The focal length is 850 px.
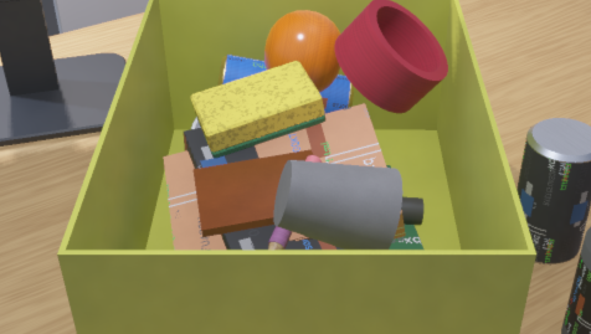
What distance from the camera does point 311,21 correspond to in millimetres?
781

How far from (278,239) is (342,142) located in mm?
130

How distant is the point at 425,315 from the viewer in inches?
22.20

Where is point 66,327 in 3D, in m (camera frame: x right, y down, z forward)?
(-0.192, 0.134, 0.719)

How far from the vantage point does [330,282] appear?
0.548 metres

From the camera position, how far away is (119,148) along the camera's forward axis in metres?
0.692

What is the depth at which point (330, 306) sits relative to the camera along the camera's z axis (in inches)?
22.05

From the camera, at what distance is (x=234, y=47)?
0.895 metres

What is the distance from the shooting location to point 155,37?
0.849m

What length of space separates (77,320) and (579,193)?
0.422m

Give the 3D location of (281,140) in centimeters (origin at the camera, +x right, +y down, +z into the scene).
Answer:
(-1.2, -2.2, 73.3)

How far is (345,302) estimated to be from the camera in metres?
0.558
